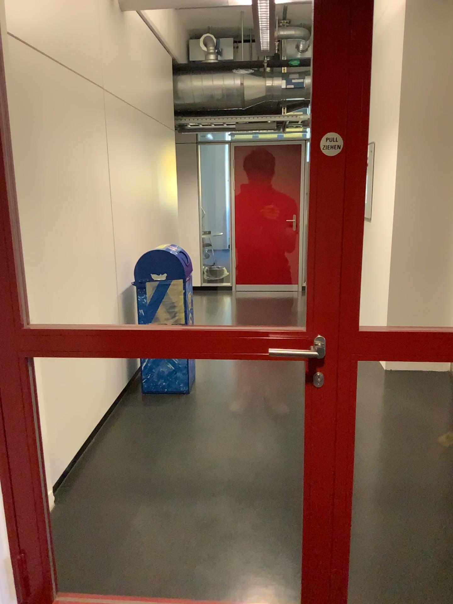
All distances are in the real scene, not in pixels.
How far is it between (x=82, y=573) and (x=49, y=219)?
5.21 ft

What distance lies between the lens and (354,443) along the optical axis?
2.93 metres

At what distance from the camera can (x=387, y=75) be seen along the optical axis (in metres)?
4.09

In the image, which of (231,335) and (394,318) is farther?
(394,318)

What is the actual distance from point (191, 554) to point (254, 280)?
1653 mm

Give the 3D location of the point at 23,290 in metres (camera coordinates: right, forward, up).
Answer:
(-0.62, 1.53, 0.03)

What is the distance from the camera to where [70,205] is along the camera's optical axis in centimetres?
271

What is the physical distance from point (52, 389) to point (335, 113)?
6.18 ft

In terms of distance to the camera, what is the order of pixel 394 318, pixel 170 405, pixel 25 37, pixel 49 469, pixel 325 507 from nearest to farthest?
pixel 325 507, pixel 25 37, pixel 49 469, pixel 170 405, pixel 394 318

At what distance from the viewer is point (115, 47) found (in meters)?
3.54

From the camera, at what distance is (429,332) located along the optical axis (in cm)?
142

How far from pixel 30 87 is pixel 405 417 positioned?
2.88 meters

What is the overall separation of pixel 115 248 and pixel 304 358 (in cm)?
242

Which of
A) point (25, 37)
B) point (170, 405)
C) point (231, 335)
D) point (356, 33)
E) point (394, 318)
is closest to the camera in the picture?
point (356, 33)

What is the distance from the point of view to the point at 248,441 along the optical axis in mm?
3066

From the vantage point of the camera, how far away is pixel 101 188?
3.22 meters

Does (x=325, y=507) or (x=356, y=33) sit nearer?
(x=356, y=33)

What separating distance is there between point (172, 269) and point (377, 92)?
2328mm

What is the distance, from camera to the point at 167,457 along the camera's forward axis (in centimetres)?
288

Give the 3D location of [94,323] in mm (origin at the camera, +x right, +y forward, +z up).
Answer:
(-798, 3008, -138)

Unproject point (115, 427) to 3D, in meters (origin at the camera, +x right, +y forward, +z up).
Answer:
(-0.73, 3.26, -0.82)

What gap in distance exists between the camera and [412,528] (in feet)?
7.40

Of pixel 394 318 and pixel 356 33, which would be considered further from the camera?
pixel 394 318
